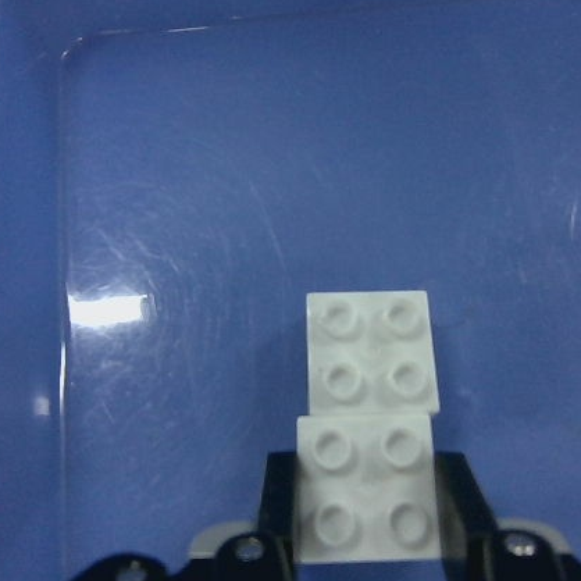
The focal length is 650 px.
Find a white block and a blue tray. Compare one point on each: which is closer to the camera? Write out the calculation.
White block: pixel (369, 350), depth: about 16.2 cm
Blue tray: pixel (202, 127), depth: about 21.2 cm
Depths: 16.2 < 21.2
Answer: white block
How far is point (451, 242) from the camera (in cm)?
19.7
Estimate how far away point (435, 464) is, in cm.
15.0
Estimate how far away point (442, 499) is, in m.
0.143
